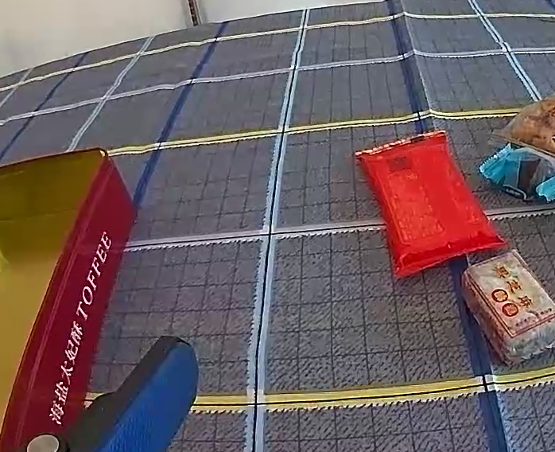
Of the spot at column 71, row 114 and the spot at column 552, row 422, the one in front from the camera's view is the spot at column 552, row 422.
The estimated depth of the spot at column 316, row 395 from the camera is 21.4 cm.
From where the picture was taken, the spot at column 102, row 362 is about 25.3 cm away.
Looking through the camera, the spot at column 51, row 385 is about 21.0 cm away.
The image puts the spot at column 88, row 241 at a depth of 26.9 cm.
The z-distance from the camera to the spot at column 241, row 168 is 35.1 cm.
